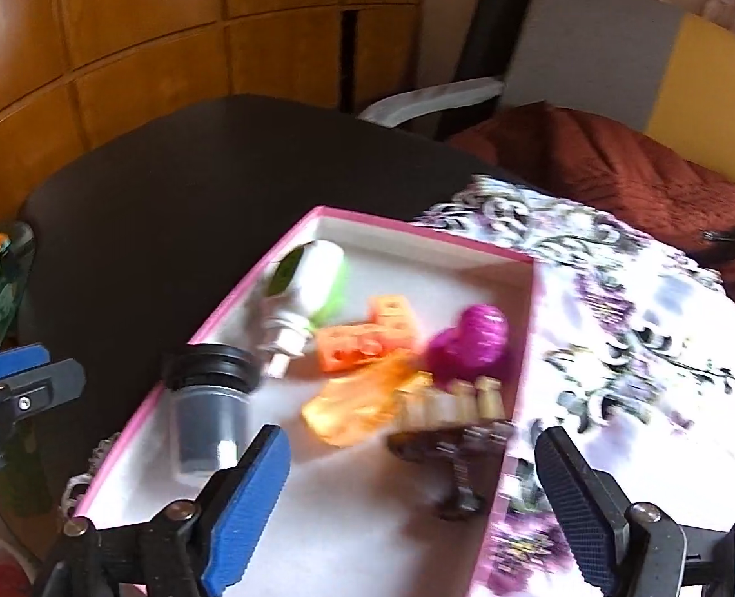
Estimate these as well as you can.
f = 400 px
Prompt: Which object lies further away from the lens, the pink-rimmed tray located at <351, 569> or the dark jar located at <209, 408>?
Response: the dark jar

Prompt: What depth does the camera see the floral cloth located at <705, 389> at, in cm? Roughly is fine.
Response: 22 cm

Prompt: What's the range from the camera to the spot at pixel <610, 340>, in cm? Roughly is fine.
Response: 26 cm

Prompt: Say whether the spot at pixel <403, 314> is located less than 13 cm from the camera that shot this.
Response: no

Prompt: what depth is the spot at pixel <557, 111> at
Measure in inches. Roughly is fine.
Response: 26 in

